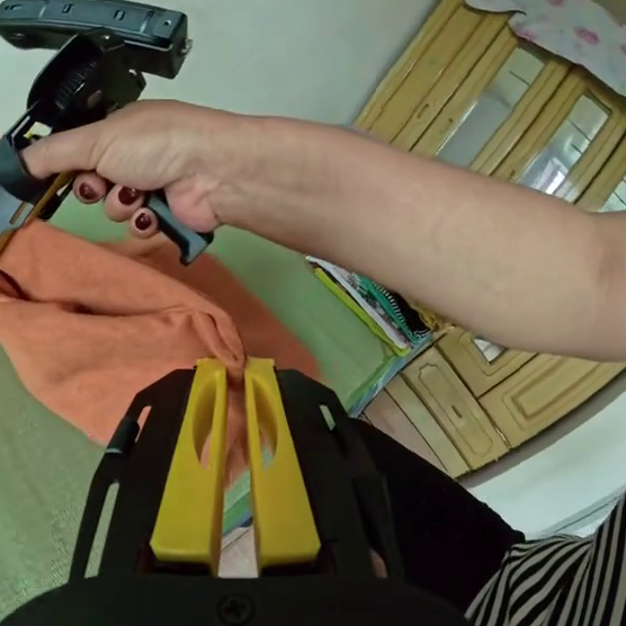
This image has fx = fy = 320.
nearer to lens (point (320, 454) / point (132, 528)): point (132, 528)
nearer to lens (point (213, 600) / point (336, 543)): point (213, 600)
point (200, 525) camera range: 55 mm
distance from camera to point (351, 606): 41 mm
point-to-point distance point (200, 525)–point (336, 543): 31 mm
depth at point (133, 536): 48 mm
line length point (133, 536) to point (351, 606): 48 mm
